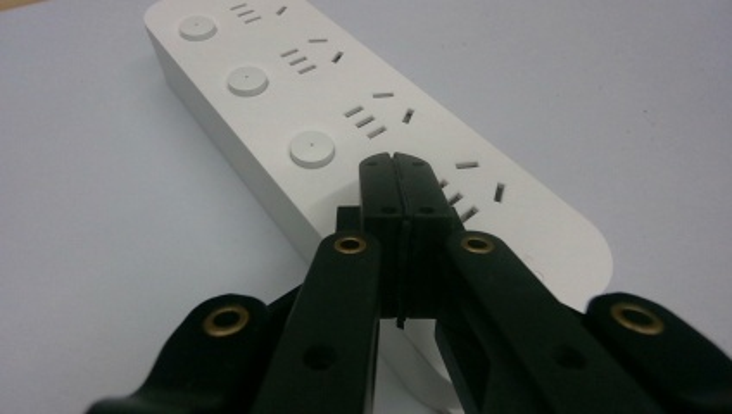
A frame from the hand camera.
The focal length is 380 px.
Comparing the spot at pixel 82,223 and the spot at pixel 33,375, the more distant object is the spot at pixel 82,223.
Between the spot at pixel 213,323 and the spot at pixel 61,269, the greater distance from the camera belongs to the spot at pixel 61,269.
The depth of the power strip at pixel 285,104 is 13.4cm.
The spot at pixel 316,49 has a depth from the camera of 15.3cm.
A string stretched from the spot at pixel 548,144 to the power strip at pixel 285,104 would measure 12.2cm.
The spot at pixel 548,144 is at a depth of 17.5cm.
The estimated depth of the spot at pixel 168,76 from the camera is 17.3cm.
